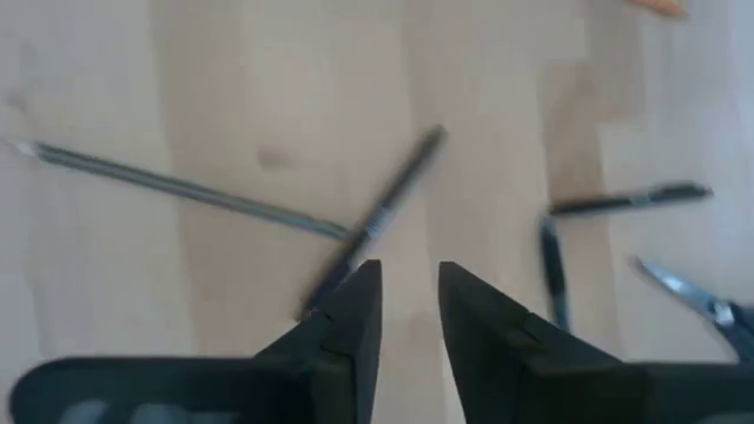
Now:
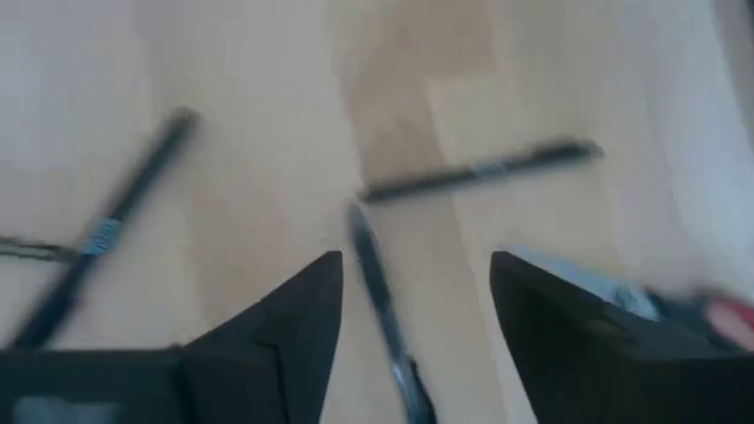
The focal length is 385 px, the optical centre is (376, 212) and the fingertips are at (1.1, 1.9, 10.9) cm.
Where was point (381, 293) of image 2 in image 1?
[556, 285]
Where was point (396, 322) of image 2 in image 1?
[565, 306]
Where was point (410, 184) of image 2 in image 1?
[581, 204]
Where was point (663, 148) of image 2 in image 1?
out of view
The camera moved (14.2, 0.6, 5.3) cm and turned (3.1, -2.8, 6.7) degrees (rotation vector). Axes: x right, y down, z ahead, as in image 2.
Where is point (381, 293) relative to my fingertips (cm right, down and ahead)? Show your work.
In image 1: (556, 285)
Lens distortion: small
Without the rotation = (556, 285) rotated by (-3.1, 2.8, -6.7) degrees = (590, 285)
Disparity in x = 590 - 381 = 209 px
Pixels from centre = 590 - 376 = 214 px
Depth = (focal length * move right - pixels from centre * move ahead) / disparity = (385 * 14.2 - 214 * 5.3) / 209 = (5467 - 1134.2) / 209 = 4332.8 / 209 = 20.7 cm
Right of the camera = (x - centre x) * depth / focal length = (381 - 376) * 20.7 / 385 = 0.3 cm
Down from the camera = (y - centre y) * depth / focal length = (293 - 212) * 20.7 / 385 = 4.4 cm
From the fingertips = (right, down, depth) - fingertips = (0.3, 4.4, 20.7) - (1.1, 1.9, 10.9) = (-0.8, 2.5, 9.8) cm
Between the fingers? no
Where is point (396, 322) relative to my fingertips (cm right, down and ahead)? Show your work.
In image 1: (565, 306)
Lens distortion: small
Without the rotation = (565, 306) rotated by (-3.1, 2.8, -6.7) degrees = (603, 306)
Disparity in x = 603 - 396 = 207 px
Pixels from centre = 603 - 376 = 227 px
Depth = (focal length * move right - pixels from centre * move ahead) / disparity = (385 * 14.2 - 227 * 5.3) / 207 = (5467 - 1203.1) / 207 = 4263.9 / 207 = 20.6 cm
Right of the camera = (x - centre x) * depth / focal length = (396 - 376) * 20.6 / 385 = 1.1 cm
Down from the camera = (y - centre y) * depth / focal length = (322 - 212) * 20.6 / 385 = 5.9 cm
From the fingertips = (right, down, depth) - fingertips = (1.1, 5.9, 20.6) - (1.1, 1.9, 10.9) = (0.0, 4.0, 9.7) cm
Between the fingers? no
